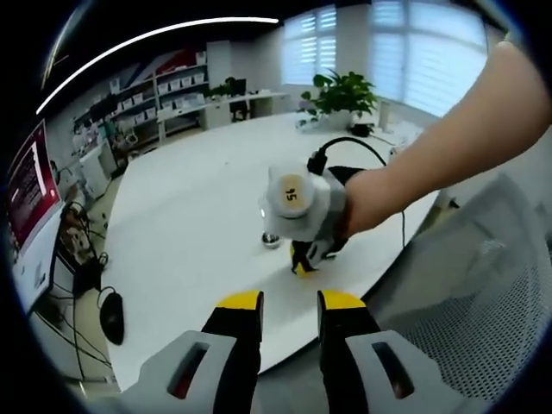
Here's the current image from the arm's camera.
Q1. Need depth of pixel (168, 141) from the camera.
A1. 3.32 m.

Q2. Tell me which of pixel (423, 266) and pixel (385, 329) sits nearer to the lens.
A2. Pixel (385, 329).

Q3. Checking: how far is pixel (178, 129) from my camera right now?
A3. 3.90 m.

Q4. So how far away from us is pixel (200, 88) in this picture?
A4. 3.73 m.

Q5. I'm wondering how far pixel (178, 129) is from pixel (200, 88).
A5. 1.29 m.

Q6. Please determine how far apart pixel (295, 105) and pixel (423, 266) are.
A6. 3.76 m.

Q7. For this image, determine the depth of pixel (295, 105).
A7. 3.30 m.

